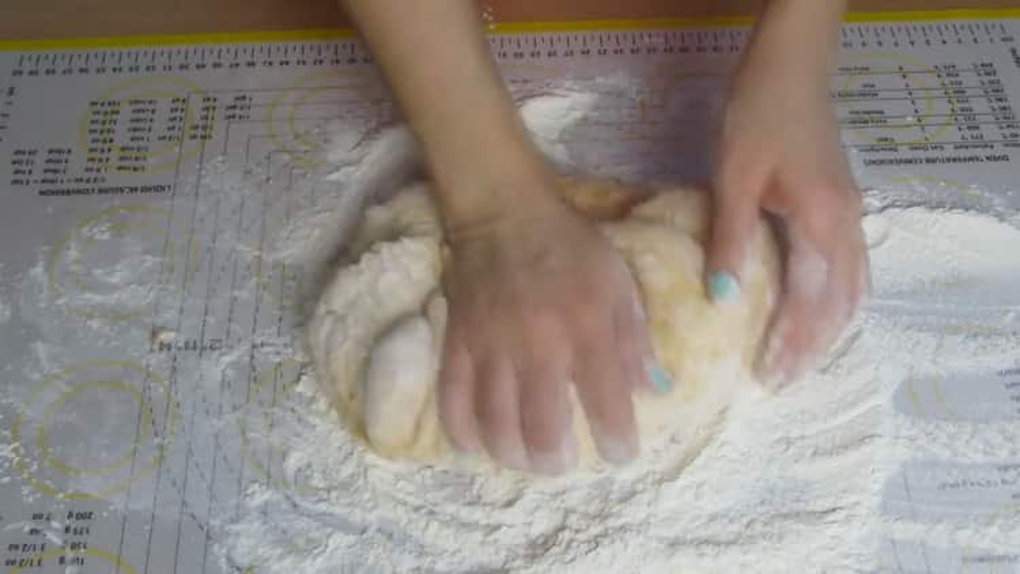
The 3D distance between the dough at (411, 318) and the surface at (309, 3) comes to 12 inches.
The dough lies at roughly 28 inches from the camera.
From the viewpoint of this photo, the surface at (119, 163) is 33 inches away.
Measured from the camera, the surface at (465, 95) is 28 inches away.
Along the camera's viewing axis, the surface at (771, 429) is 29 inches out.
Between the surface at (465, 95) and the surface at (771, 429), the distance is 9 inches.
In camera coordinates, the surface at (309, 3) has a depth of 36 inches.
